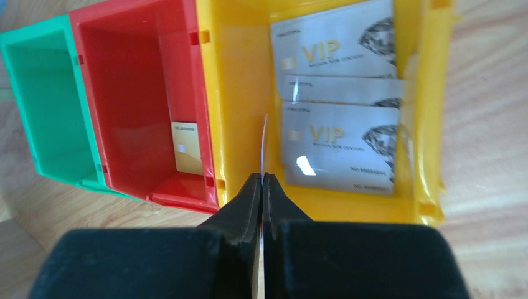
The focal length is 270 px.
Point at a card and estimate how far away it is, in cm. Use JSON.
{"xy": [340, 137], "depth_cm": 20.3}
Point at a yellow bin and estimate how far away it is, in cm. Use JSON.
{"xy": [235, 21], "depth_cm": 16.5}
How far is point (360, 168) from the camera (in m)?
0.20
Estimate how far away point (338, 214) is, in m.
0.20
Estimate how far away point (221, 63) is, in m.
0.15
